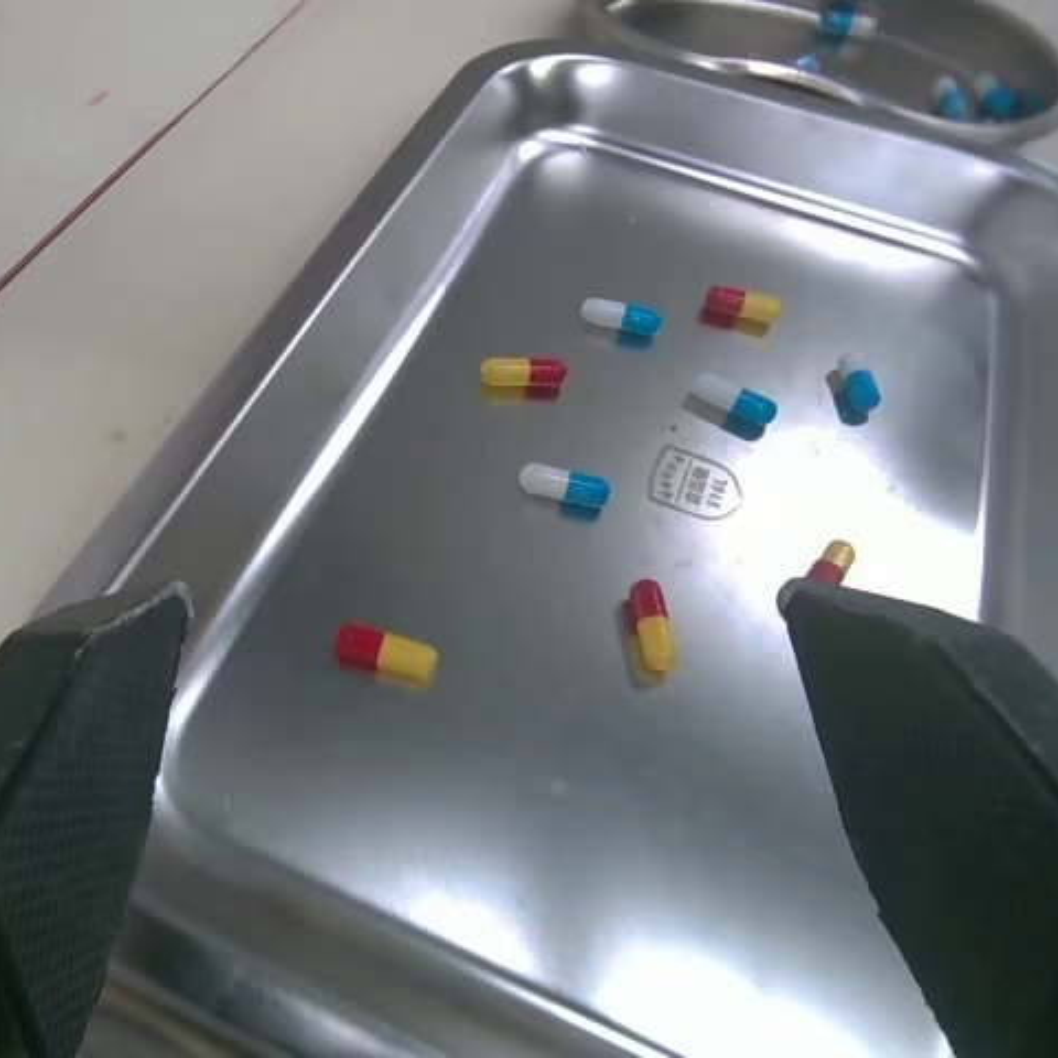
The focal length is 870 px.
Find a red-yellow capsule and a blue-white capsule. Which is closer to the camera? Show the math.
Red-yellow capsule: pixel (653, 627), depth ~ 19.0 cm
Blue-white capsule: pixel (715, 391), depth ~ 23.3 cm
Compare the depths: 19.0 < 23.3
Answer: red-yellow capsule
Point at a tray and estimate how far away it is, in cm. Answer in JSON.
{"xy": [549, 854], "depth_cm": 16.5}
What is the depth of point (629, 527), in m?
0.210
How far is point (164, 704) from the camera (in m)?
0.092
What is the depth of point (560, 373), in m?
0.232
